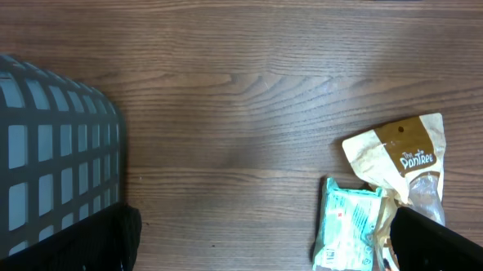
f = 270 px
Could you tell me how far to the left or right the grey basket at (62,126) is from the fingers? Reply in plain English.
Lining my fingers up with the grey basket at (62,126) takes a sideways move of 150 millimeters to the left.
